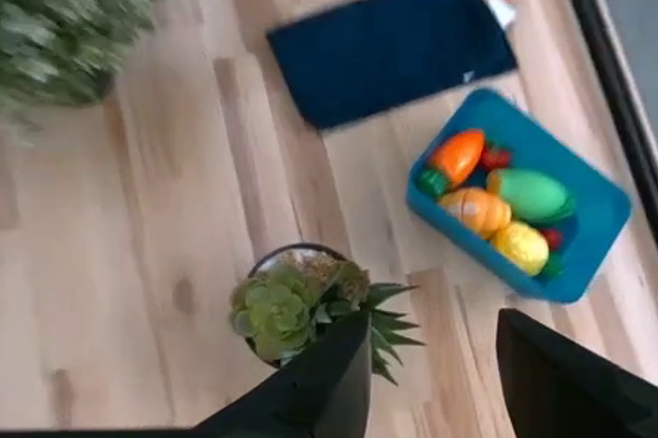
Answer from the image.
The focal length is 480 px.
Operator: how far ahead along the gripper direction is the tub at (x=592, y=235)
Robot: 34.8 cm from the fingertips.
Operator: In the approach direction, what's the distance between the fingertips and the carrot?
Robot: Approximately 36.0 cm.
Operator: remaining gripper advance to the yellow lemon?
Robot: 30.9 cm ahead.
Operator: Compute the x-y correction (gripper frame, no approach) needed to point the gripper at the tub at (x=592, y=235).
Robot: It's 18.0 cm right and 9.8 cm down.
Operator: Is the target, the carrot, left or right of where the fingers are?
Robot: Confirmed: right.
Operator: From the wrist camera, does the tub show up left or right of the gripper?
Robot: Looks like right.
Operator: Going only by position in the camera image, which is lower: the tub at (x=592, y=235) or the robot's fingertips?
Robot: The robot's fingertips are lower in the camera image.
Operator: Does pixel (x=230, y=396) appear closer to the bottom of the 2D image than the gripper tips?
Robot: Yes.
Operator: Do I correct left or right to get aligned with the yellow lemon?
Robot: Right.
